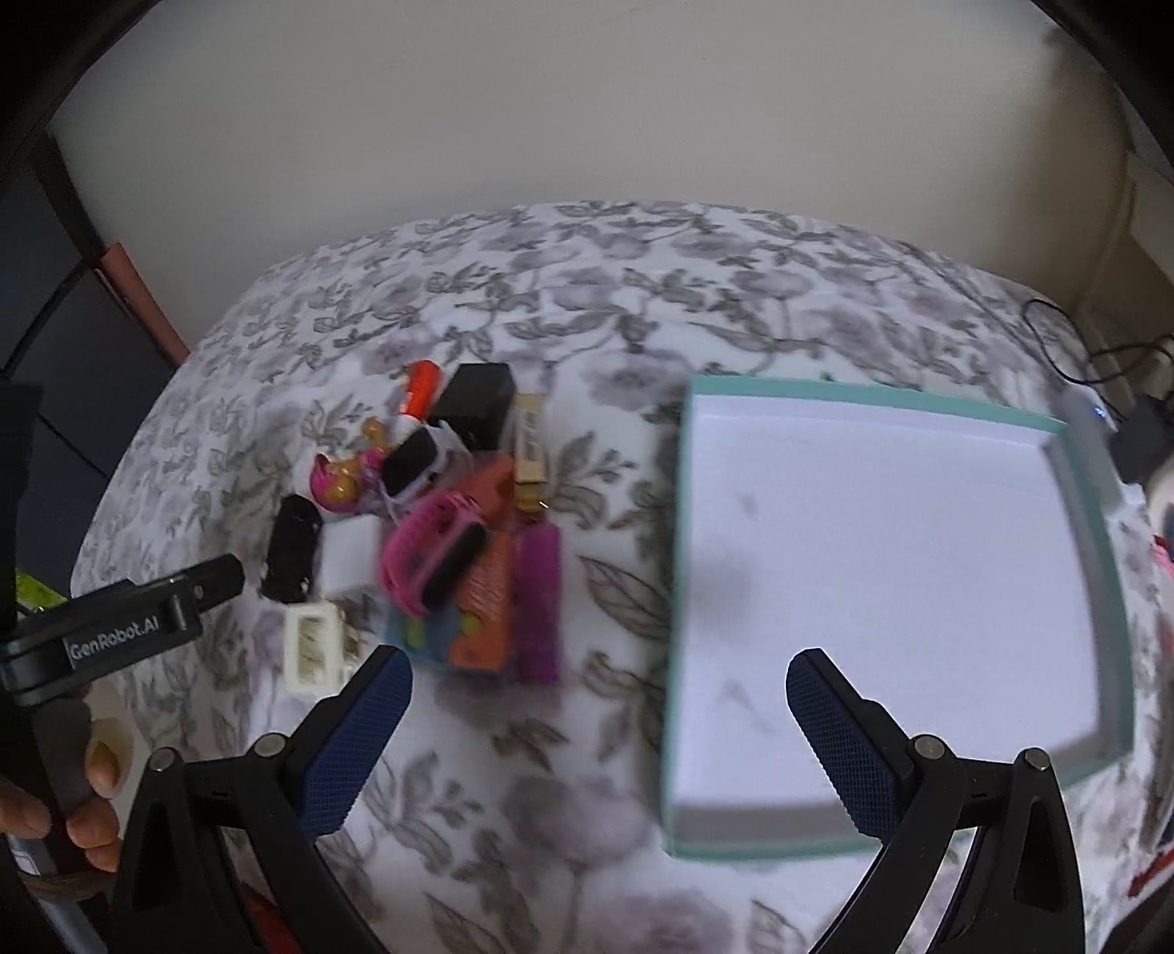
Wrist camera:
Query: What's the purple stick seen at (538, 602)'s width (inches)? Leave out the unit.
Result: 0.9
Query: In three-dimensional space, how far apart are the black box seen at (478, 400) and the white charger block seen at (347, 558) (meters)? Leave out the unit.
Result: 0.119
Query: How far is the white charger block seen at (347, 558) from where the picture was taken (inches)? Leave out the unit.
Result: 8.7
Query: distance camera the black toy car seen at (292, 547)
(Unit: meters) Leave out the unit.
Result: 0.239
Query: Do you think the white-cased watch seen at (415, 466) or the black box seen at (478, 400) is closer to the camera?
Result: white-cased watch
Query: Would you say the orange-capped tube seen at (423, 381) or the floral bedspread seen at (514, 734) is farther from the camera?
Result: orange-capped tube
